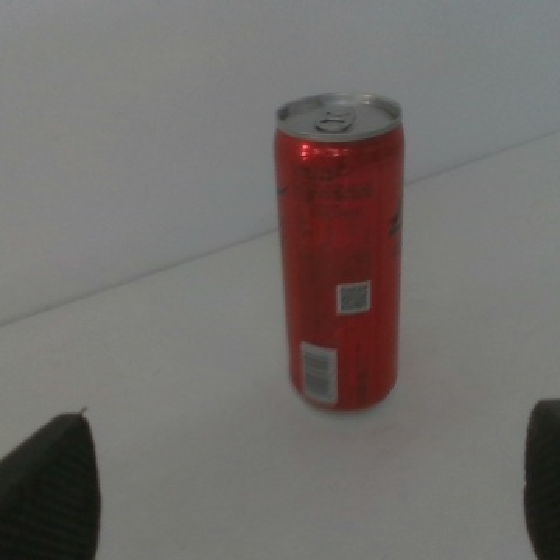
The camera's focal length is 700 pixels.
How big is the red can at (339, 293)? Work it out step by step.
Real size ≈ 15.1 cm
Endpoints: (339, 94), (339, 408)
Size in pixels = 408 - 94 = 314 px
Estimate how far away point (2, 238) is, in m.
0.44
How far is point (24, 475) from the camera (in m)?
0.09
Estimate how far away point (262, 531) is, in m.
0.30
